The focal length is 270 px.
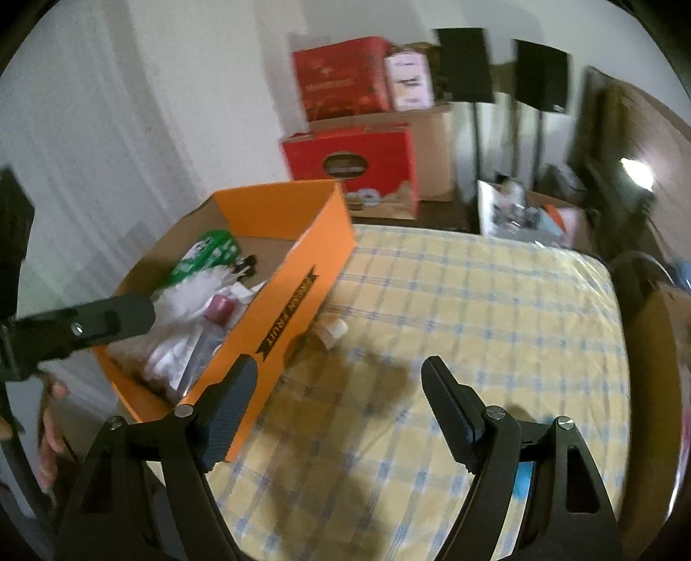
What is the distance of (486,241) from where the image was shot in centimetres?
30.3

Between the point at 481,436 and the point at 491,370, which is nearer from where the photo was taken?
the point at 481,436

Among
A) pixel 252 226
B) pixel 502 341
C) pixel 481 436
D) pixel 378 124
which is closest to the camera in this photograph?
pixel 481 436

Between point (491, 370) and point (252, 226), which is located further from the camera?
point (252, 226)

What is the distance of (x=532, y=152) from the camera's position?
71.2 cm

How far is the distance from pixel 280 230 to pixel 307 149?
331 millimetres

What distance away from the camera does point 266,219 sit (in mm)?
372

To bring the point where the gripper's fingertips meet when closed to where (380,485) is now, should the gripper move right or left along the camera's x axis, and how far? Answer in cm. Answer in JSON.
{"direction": "right", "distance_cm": 3.0}

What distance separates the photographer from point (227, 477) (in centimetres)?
17.6

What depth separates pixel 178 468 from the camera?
4.6 cm

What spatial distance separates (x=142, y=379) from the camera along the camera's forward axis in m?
0.23

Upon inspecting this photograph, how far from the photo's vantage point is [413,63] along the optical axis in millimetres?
457

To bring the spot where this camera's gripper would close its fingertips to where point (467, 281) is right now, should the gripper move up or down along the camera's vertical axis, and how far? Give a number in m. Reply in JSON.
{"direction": "up", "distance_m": 0.042}

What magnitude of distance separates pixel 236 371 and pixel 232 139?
47.2 cm

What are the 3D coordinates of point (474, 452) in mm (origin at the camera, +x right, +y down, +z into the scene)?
(41, 50, 61)

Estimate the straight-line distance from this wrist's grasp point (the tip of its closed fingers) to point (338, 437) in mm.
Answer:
106

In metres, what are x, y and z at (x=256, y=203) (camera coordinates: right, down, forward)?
(-0.118, -0.118, 0.356)

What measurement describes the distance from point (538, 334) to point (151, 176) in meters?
0.59

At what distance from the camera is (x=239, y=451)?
0.635ft

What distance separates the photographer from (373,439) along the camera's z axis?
0.18 metres

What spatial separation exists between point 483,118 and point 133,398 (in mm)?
1145

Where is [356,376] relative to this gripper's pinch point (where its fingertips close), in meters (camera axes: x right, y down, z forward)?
(0.015, 0.044, 0.097)

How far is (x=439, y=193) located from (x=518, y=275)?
0.49 m

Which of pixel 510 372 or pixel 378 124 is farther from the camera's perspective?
pixel 378 124

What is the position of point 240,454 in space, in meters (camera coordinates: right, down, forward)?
(-0.088, 0.150, 0.191)

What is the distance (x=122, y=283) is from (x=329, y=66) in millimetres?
626

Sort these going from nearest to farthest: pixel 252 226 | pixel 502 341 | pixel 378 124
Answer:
pixel 502 341 → pixel 252 226 → pixel 378 124
